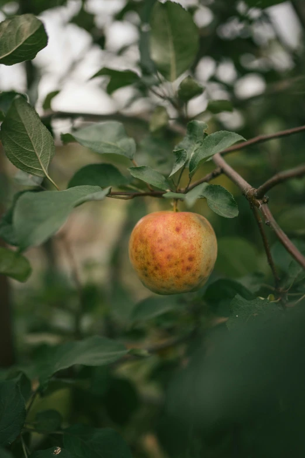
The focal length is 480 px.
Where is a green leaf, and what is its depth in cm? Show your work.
Location: (48, 212)
Endpoints: (14, 230), (110, 188)
Span in pixels = √((110 − 14)² + (230 − 188)²) = 105 px
Real span ≈ 7.0 cm
Depth = focal length × real span ÷ span in pixels = 480 × 7.0 ÷ 105 = 32.0 cm
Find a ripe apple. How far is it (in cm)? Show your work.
Location: (172, 251)
Endpoints: (129, 250), (217, 252)
Span in pixels = √((217 − 129)² + (252 − 250)²) = 88 px
Real span ≈ 7.4 cm
Depth = focal length × real span ÷ span in pixels = 480 × 7.4 ÷ 88 = 40.4 cm
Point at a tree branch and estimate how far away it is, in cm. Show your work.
Location: (266, 246)
Endpoints: (252, 205), (277, 290)
Span in pixels = √((277 − 252)² + (290 − 205)²) = 89 px
Real span ≈ 7.2 cm
Depth = focal length × real span ÷ span in pixels = 480 × 7.2 ÷ 89 = 38.8 cm
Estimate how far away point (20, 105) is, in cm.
36.9
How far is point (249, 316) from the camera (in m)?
0.381
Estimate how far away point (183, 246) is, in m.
0.401
